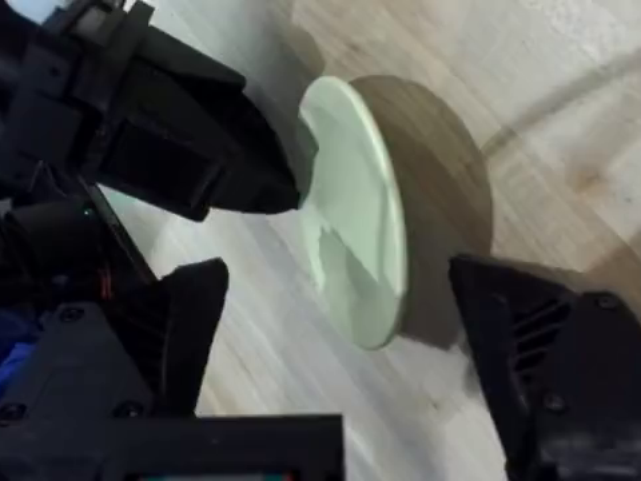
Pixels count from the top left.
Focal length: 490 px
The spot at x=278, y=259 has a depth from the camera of 29 cm.
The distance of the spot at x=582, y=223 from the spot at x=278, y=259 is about 17 cm.
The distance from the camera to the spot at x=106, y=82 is 17 cm.
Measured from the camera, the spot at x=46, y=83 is 16 cm away.
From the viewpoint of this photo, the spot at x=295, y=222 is 27 cm away.
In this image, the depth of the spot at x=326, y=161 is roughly 22 cm.
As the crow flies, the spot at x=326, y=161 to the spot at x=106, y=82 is 9 cm.
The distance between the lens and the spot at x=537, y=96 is 17 cm.
